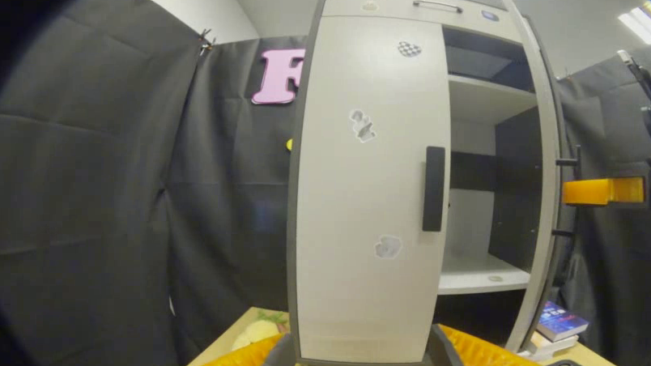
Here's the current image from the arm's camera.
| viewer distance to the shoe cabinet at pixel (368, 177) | 42 cm |
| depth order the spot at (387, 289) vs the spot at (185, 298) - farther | the spot at (185, 298) |
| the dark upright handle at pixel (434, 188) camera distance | 37 cm |
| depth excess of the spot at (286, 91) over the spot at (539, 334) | 68 cm |
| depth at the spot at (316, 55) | 45 cm |
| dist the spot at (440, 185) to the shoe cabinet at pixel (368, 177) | 12 cm |
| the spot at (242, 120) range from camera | 101 cm |
